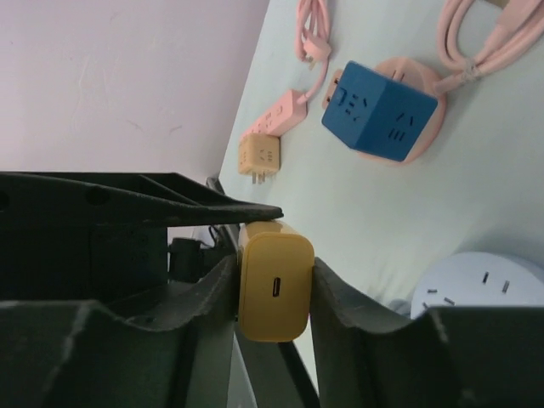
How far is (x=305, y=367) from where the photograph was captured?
17.41 inches

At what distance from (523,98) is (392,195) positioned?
0.442 ft

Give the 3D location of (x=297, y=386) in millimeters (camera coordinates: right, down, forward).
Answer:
(29, 249, 455)

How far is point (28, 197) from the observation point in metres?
0.13

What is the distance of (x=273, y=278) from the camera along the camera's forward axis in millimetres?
131

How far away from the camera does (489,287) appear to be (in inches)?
8.85

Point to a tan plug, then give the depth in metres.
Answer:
[260, 158], 0.545 metres

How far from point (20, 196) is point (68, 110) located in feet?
2.39

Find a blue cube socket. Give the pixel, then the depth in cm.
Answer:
(381,110), 25.9 cm

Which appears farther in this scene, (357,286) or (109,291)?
(357,286)

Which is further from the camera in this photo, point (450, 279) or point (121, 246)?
point (450, 279)

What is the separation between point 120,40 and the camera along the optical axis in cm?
69.0

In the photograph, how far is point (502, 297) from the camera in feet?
0.71

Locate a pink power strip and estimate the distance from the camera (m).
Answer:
[284, 115], 0.511 m

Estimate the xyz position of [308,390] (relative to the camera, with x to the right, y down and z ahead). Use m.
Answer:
(0.042, 0.242, 0.433)

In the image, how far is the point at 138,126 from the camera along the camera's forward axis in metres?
0.81

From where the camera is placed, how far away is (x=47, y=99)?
705 mm

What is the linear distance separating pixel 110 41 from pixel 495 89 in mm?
717

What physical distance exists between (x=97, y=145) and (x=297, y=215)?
22.78 inches

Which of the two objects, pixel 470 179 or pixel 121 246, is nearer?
pixel 121 246
